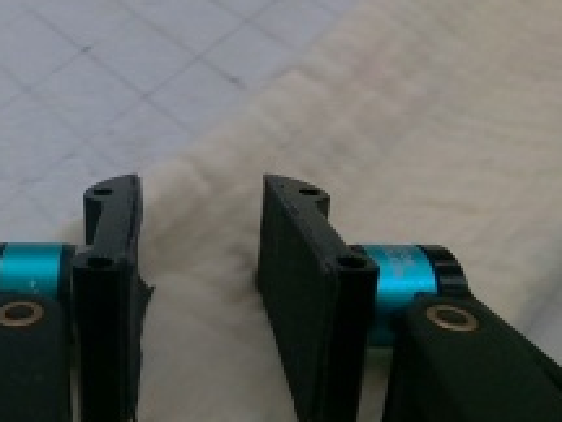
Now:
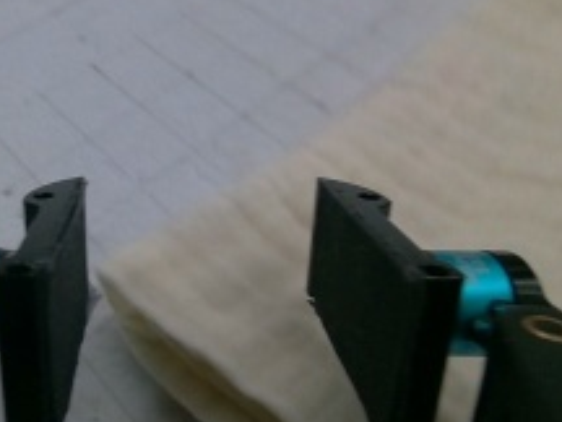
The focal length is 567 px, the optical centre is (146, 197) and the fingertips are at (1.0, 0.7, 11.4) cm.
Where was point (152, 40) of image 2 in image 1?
[45, 10]
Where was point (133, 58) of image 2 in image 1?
[23, 33]
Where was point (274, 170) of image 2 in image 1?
[179, 160]
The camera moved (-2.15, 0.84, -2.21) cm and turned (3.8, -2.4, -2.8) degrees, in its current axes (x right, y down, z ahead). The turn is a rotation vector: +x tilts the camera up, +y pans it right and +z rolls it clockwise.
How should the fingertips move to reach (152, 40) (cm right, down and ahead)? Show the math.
Match in image 1: (45, 10)
Lens distortion: small
Corrected for the turn = (45, 10) rotated by (-3.8, 2.4, 2.8) degrees = (79, 48)
Disparity in x = 79 - 152 = -73 px
Pixels from centre = 79 - 146 = -67 px
Depth = (focal length * move right - pixels from centre * move ahead) / disparity = (567 * (-2.15) - (-67) * (-2.21)) / (-73) = (-1219.05 - 148.07) / (-73) = -1367.12 / (-73) = 18.7 cm
Right of the camera = (x - centre x) * depth / focal length = (152 - 146) * 18.7 / 567 = 0.2 cm
Down from the camera = (y - centre y) * depth / focal length = (40 - 197) * 18.7 / 567 = -5.2 cm
From the fingertips = (right, down, depth) - fingertips = (0.2, -5.2, 18.7) - (1.0, 0.7, 11.4) = (-0.8, -5.9, 7.3) cm
Between the fingers? no
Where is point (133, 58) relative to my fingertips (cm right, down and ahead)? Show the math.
Match in image 1: (23, 33)
Lens distortion: small
Corrected for the turn = (23, 33) rotated by (-3.8, 2.4, 2.8) degrees = (57, 69)
Disparity in x = 57 - 133 = -76 px
Pixels from centre = 57 - 146 = -89 px
Depth = (focal length * move right - pixels from centre * move ahead) / disparity = (567 * (-2.15) - (-89) * (-2.21)) / (-76) = (-1219.05 - 196.69) / (-76) = -1415.74 / (-76) = 18.6 cm
Right of the camera = (x - centre x) * depth / focal length = (133 - 146) * 18.6 / 567 = -0.4 cm
Down from the camera = (y - centre y) * depth / focal length = (58 - 197) * 18.6 / 567 = -4.6 cm
From the fingertips = (right, down, depth) - fingertips = (-0.4, -4.6, 18.6) - (1.0, 0.7, 11.4) = (-1.4, -5.3, 7.2) cm
Between the fingers? no
